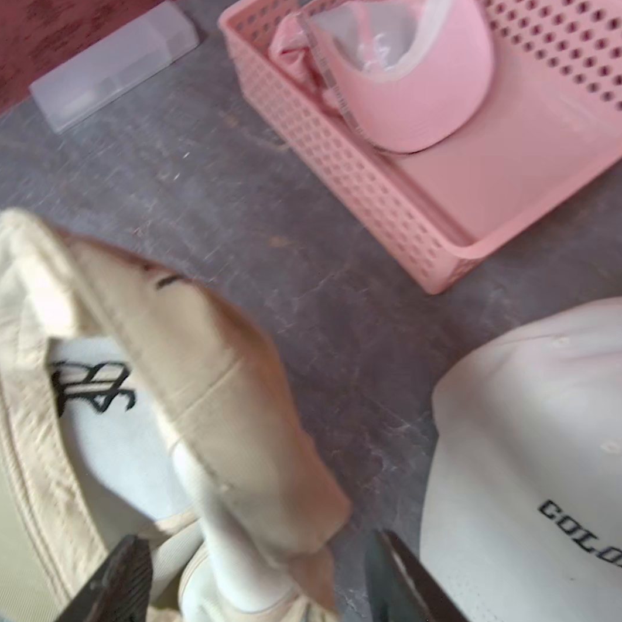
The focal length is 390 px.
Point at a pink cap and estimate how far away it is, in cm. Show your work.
Pixel: (416, 79)
Edge pixels: (331, 88), (493, 49)
Apparent span = √((493 - 331)² + (88 - 49)²) = 167 px
True span ≈ 15.7 cm
Distance = focal length × true span / apparent span = 390 × 15.7 / 167 = 36.7 cm
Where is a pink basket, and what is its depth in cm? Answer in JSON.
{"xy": [366, 170], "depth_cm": 31.1}
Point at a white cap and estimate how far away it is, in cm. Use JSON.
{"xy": [609, 425], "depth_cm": 19.6}
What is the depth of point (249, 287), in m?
0.378
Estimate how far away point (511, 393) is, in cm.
23.9
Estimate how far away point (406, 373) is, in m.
0.326
